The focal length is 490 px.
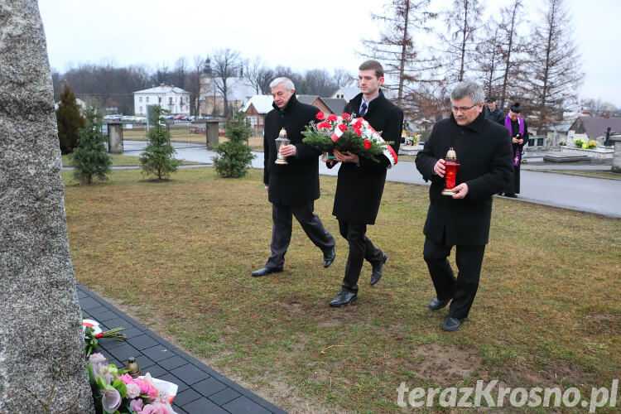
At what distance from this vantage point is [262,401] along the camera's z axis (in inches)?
126

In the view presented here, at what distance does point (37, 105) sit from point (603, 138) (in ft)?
181

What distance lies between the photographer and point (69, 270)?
254cm

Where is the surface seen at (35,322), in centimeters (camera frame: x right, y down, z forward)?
(-137, 58, 245)

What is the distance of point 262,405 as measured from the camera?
10.3 feet

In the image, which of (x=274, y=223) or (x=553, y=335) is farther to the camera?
(x=274, y=223)

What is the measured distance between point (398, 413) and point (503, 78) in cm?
3765

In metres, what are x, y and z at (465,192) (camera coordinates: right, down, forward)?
(1.21, -0.11, 3.82)

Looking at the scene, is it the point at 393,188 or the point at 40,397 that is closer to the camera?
the point at 40,397

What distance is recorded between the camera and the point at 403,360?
147 inches

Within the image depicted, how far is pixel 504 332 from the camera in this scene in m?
4.19

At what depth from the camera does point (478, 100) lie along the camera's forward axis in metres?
3.93

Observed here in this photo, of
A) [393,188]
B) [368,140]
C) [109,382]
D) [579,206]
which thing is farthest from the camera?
[393,188]

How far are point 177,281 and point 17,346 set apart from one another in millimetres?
3076

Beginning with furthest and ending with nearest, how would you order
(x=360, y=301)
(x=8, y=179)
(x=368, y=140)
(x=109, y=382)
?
1. (x=360, y=301)
2. (x=368, y=140)
3. (x=109, y=382)
4. (x=8, y=179)

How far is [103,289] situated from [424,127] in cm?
3359

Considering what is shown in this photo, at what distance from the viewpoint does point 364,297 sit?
505 centimetres

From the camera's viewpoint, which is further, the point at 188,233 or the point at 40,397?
the point at 188,233

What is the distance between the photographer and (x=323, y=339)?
4.12 meters

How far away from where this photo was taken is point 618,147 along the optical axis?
17.0 m

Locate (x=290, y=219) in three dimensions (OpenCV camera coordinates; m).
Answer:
(-0.24, 0.14, 5.70)

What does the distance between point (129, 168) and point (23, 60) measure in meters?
16.7

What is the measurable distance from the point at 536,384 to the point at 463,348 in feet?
2.13
